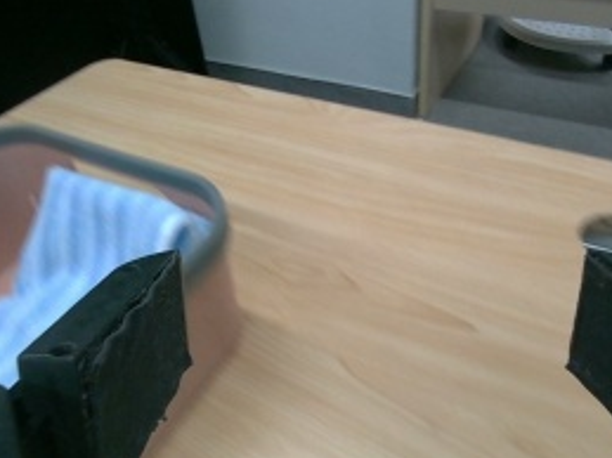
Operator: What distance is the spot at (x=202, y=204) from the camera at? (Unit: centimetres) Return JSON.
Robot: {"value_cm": 24.8}
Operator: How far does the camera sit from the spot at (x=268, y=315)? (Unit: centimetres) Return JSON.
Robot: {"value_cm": 29.8}
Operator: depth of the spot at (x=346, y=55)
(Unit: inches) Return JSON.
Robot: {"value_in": 58.2}
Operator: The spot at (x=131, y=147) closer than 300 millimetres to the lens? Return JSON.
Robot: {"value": false}
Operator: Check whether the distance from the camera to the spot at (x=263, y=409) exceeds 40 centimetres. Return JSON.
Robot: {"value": false}
